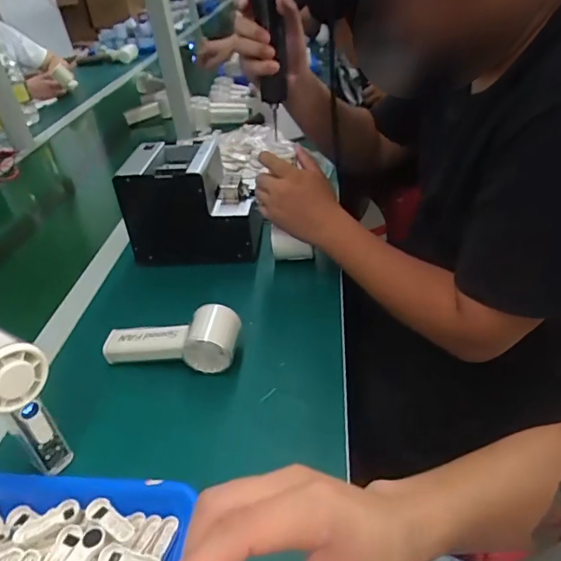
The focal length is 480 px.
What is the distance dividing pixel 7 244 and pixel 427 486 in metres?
1.335

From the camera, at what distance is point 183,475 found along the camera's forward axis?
54.9cm

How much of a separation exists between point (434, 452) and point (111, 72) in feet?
6.899

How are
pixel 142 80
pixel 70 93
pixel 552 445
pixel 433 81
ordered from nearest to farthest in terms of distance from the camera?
pixel 552 445, pixel 433 81, pixel 142 80, pixel 70 93

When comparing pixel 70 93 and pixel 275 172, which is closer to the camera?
pixel 275 172

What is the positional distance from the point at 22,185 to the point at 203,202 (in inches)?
31.59

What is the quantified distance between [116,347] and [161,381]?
2.47 inches

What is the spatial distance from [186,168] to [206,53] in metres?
0.961

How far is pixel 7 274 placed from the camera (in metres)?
1.355

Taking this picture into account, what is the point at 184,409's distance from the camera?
54.1 cm

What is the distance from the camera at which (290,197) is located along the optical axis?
61.0 cm

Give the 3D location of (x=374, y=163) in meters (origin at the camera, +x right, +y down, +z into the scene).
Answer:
(0.182, -0.227, 0.935)

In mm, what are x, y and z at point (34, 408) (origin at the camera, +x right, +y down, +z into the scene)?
(-208, 108, 408)

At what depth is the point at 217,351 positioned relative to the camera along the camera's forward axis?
1.678ft

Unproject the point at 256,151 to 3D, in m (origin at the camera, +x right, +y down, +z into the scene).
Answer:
(-0.048, -0.261, 0.970)

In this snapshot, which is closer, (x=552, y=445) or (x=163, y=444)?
(x=552, y=445)

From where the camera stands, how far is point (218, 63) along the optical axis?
1524 mm

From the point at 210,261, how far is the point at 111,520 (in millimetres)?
391

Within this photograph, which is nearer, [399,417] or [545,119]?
[545,119]

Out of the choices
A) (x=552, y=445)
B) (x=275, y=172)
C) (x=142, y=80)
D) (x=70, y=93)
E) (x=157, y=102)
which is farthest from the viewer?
(x=70, y=93)

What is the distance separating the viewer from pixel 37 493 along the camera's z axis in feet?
1.370

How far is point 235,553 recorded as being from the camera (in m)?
0.202

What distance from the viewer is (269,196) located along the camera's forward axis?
612mm
